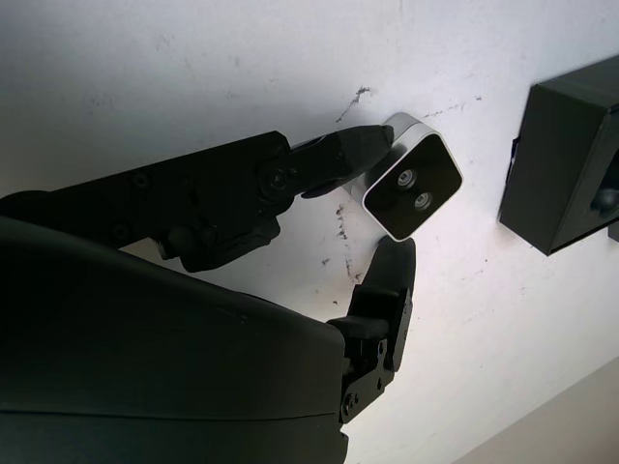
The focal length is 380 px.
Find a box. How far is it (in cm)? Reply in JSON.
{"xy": [566, 164], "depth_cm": 18.4}
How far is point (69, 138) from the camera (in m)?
0.117
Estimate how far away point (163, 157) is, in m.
0.132
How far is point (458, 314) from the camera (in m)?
0.297
